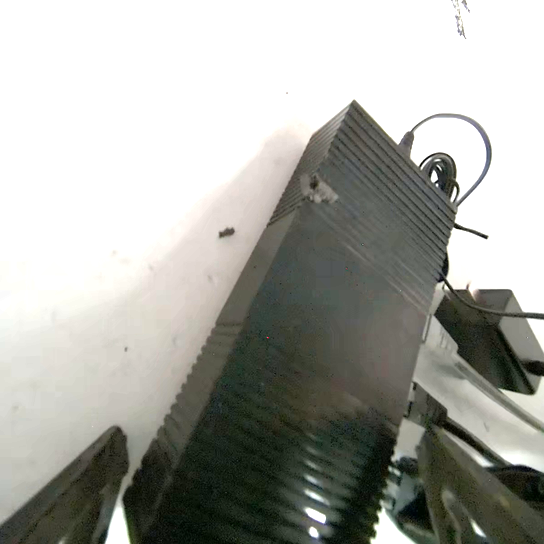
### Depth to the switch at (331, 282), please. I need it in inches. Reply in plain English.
Close to 3.8 inches.

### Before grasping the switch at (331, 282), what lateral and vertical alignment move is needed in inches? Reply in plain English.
Correction is 0.8 inches to the right and 1.6 inches up.

